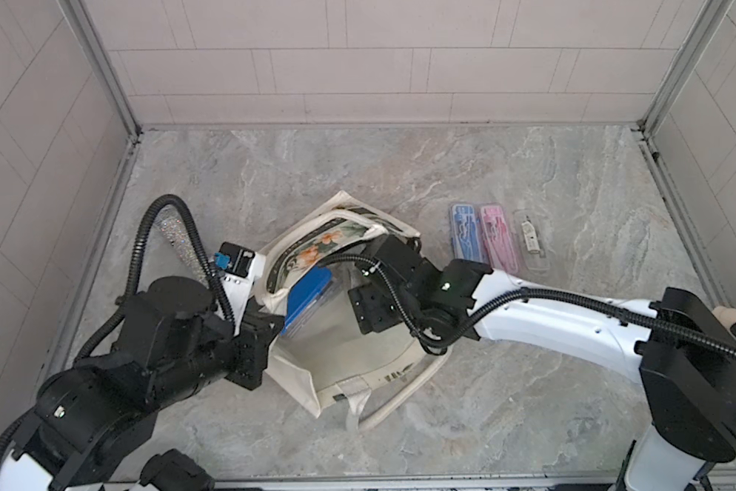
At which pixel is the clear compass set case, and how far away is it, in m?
(532, 239), 1.009 m
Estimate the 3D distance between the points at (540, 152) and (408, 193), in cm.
30.7
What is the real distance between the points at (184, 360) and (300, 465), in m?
0.388
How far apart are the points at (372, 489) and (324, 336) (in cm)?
22.0
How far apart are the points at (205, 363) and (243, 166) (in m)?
0.641
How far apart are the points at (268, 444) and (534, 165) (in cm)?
73.2
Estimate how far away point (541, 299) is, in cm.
53.9
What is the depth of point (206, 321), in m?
0.480
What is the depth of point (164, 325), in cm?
45.7
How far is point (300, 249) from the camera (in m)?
0.761
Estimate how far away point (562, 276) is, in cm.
97.3
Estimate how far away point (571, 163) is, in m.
1.144
